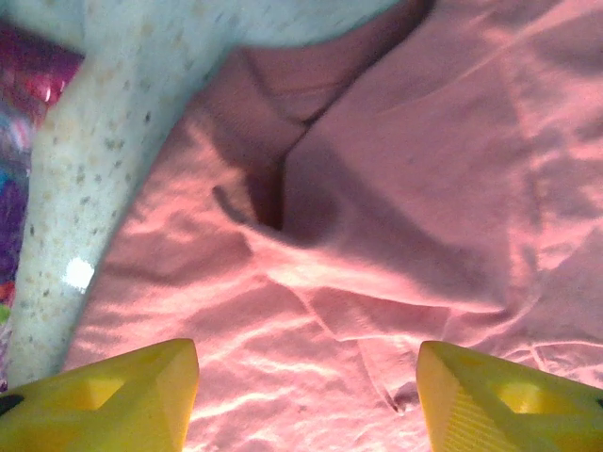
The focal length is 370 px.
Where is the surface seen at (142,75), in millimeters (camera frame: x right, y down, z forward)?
(-52, -49, 120)

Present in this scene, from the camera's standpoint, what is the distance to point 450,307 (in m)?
0.214

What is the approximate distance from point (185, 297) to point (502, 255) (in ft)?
0.603

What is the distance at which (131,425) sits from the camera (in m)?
0.061

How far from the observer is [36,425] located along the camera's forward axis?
2.27 inches

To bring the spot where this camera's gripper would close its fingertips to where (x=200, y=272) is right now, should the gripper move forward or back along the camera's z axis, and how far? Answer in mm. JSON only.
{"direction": "forward", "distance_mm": 61}

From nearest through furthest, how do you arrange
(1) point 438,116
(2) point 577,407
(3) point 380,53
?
(2) point 577,407
(3) point 380,53
(1) point 438,116

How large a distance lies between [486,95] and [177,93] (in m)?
0.140

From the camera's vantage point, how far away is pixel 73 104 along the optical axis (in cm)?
11.6

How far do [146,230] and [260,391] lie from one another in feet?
0.353

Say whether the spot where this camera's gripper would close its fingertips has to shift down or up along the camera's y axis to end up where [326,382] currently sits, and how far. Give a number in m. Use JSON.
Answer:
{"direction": "down", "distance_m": 0.055}

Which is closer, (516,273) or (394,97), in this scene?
(394,97)

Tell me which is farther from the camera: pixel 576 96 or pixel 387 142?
pixel 576 96

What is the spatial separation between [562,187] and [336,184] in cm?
15.3

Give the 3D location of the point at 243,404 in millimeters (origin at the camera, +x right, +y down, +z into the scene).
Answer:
(-30, 94, 191)

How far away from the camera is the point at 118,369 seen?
7.3 cm

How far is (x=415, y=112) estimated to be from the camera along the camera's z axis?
16.2 cm

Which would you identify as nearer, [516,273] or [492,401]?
[492,401]

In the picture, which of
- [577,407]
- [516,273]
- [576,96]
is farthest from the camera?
[516,273]

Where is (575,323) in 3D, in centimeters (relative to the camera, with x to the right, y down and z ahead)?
(21.4, 7.7, 28.4)

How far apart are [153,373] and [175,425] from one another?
0.017 m

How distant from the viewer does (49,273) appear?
133 mm

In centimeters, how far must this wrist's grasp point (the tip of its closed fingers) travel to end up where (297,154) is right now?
8.1

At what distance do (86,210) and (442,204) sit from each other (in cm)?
16.0

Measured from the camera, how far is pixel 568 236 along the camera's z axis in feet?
0.781

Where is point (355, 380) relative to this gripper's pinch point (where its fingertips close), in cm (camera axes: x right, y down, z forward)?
(3.1, 5.8, 12.3)

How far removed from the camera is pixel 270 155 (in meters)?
0.143
